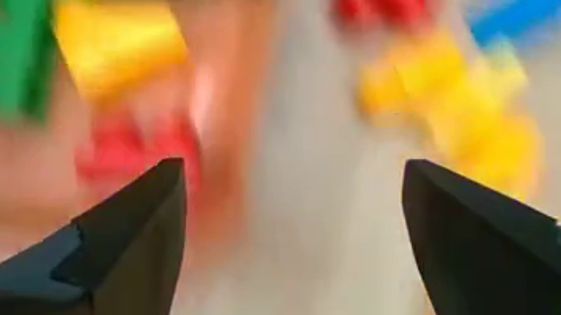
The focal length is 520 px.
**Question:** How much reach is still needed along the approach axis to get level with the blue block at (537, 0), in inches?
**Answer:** 8.6 in.

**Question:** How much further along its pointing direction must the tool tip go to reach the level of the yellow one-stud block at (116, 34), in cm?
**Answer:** 17.6 cm.

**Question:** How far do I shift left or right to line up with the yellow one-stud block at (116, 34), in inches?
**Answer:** Left 3.3 in.

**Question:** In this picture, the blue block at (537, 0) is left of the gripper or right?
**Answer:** Right.

